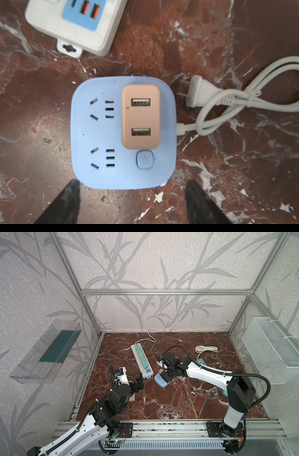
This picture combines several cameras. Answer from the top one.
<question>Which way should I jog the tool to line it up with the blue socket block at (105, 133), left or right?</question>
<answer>I'm going with left.</answer>
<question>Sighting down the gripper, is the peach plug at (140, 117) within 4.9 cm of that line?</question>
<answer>Yep</answer>
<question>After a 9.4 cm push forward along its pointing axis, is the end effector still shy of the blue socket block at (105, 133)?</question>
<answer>Nope</answer>
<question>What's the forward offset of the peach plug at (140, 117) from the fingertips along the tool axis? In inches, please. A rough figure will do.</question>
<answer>About 1 in.</answer>
